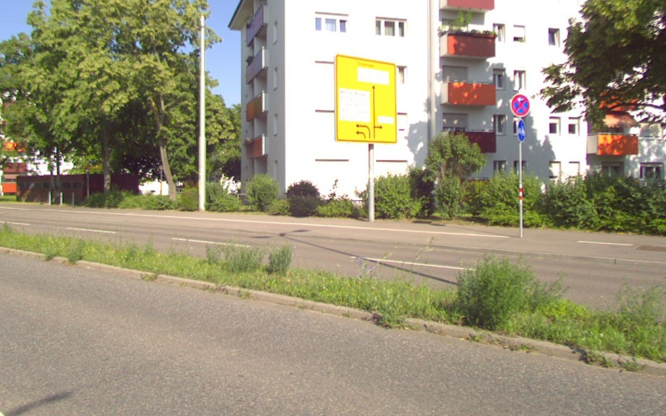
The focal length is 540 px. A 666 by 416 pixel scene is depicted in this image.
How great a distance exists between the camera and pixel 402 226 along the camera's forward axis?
1929 cm

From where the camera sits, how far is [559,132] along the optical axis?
3414 centimetres

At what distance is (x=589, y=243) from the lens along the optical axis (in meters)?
14.2

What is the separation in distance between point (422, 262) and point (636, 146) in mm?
29075

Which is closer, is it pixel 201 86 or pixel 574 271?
pixel 574 271

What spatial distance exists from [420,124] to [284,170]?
8.42 metres

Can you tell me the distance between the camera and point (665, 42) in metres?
21.3

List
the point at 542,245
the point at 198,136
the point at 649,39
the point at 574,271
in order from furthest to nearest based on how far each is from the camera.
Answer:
1. the point at 198,136
2. the point at 649,39
3. the point at 542,245
4. the point at 574,271

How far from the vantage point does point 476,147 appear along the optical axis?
19186mm

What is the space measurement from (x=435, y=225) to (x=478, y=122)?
48.8 ft

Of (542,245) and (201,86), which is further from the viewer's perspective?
(201,86)

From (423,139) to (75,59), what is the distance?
20.7 meters

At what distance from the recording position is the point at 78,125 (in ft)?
93.5

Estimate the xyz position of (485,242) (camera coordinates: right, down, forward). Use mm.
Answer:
(3949, 847, 14528)

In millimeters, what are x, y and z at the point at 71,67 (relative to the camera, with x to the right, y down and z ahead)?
(-14927, -7760, 29527)

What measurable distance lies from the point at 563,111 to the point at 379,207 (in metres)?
7.34

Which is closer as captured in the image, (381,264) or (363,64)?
(381,264)

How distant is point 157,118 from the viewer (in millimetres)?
28153

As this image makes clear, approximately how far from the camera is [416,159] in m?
31.5

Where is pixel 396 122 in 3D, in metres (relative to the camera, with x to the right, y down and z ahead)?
(2.33, -3.07, 20.08)

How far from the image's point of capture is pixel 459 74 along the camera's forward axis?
1249 inches

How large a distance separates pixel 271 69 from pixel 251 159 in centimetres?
694

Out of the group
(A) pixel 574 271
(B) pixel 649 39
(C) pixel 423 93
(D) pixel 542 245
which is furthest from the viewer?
(C) pixel 423 93
